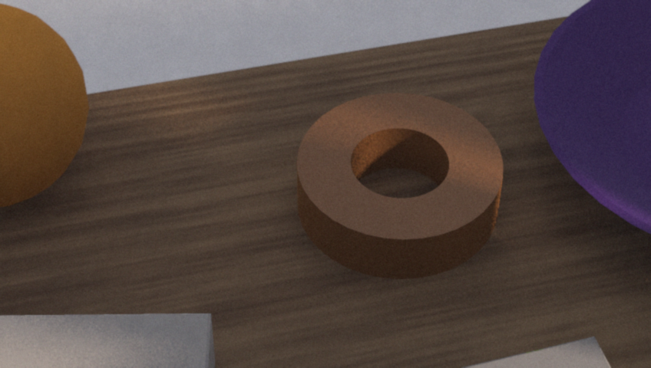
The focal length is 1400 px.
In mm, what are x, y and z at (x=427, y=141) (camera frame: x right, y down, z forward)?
(34, -14, 463)

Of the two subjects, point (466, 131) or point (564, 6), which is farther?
point (564, 6)

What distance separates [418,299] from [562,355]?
0.368 feet

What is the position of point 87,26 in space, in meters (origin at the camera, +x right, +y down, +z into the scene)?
(-0.283, -0.188, 1.660)

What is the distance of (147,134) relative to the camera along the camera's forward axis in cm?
48.8

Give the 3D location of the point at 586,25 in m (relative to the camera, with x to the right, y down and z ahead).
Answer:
(0.093, -0.057, 0.499)

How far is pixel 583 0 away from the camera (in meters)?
1.70

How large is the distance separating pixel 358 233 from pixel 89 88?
1.19 m

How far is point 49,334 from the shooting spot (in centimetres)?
39.6

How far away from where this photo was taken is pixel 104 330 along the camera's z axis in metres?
0.40

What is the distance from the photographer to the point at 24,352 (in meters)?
0.39

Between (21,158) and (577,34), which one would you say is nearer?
(21,158)

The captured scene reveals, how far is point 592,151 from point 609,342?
0.233 ft

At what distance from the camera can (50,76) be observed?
1.416 ft

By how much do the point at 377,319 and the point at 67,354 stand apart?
0.10 meters

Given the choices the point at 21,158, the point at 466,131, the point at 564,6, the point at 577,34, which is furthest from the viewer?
the point at 564,6

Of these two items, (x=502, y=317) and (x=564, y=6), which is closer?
(x=502, y=317)

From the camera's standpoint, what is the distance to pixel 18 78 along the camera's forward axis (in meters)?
0.42

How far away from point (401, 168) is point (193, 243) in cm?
7.7

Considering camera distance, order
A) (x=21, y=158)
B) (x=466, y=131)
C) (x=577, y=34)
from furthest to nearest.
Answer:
(x=577, y=34) → (x=466, y=131) → (x=21, y=158)

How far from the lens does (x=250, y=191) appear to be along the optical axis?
0.47 meters

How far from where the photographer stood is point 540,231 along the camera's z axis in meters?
0.46
